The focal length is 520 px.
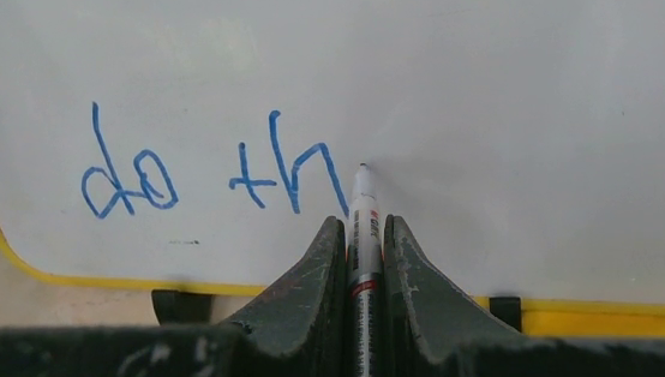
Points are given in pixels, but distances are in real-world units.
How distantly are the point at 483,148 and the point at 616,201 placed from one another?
5.4cm

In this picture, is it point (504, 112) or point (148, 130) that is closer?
point (504, 112)

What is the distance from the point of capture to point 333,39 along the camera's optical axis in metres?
0.181

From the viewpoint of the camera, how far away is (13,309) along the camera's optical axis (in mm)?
320

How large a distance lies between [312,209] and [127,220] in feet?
0.300

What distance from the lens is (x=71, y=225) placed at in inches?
10.33

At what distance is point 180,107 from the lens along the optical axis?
0.697 ft

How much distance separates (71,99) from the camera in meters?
0.224

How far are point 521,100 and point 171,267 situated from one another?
0.180 meters

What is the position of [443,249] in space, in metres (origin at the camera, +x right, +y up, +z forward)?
(0.047, -0.025, 0.216)

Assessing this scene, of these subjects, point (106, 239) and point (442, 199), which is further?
point (106, 239)

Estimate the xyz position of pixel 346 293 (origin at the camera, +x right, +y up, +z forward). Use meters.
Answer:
(0.003, -0.018, 0.089)

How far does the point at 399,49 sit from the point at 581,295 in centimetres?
12.8

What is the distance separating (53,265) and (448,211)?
0.205m

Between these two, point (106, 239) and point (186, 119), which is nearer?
point (186, 119)

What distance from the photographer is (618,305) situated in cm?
20.8

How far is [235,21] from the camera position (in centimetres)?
18.7

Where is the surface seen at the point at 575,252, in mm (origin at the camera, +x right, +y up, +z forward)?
(97, -26, 200)

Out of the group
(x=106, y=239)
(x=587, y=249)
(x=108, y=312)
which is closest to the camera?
(x=587, y=249)

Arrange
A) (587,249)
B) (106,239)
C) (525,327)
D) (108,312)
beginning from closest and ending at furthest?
(587,249) < (525,327) < (106,239) < (108,312)

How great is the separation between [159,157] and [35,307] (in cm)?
15.2

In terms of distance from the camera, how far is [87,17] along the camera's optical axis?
0.663 feet

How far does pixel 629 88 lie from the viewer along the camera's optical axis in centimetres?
16.3
